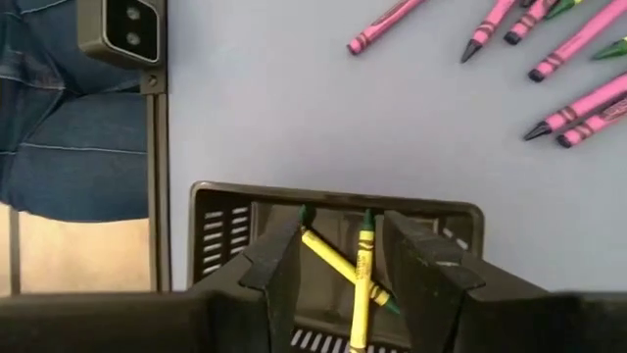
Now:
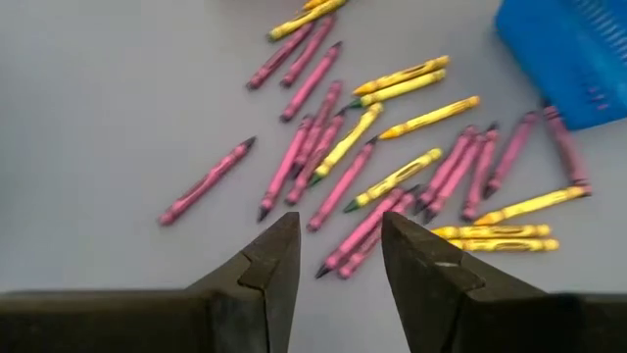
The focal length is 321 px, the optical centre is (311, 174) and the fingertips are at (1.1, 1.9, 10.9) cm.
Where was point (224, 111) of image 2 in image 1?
out of view
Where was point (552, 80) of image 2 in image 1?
out of view
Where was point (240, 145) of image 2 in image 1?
out of view
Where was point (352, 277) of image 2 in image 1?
[579, 146]
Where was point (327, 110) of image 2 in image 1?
out of view
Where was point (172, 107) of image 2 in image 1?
out of view
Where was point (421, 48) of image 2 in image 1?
out of view
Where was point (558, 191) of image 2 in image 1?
out of view
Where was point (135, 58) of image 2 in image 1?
out of view
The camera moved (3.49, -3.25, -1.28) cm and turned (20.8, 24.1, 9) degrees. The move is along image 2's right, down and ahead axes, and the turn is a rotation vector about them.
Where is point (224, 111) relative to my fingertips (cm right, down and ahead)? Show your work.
Same point in image 1: out of view, so can't triangulate
Depth ≈ 25.9 cm
Right of the camera = (x - centre x) · depth / focal length = (224 - 311) · 25.9 / 321 = -7.0 cm
Down from the camera = (y - centre y) · depth / focal length = (111 - 174) · 25.9 / 321 = -5.1 cm
From the fingertips = (right, down, depth) - fingertips = (-7.0, -5.1, 25.9) - (1.1, 1.9, 10.9) = (-8.1, -7.0, 15.0) cm
Between the fingers? no
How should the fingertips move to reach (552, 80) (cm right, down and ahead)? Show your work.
Same point in image 1: out of view, so can't triangulate
Depth ≈ 26.7 cm
Right of the camera ≈ 20.3 cm
Down from the camera ≈ -7.9 cm
From the fingertips = (right, down, depth) - fingertips = (20.3, -7.9, 26.7) - (1.1, 1.9, 10.9) = (19.2, -9.8, 15.8) cm
Between the fingers? no
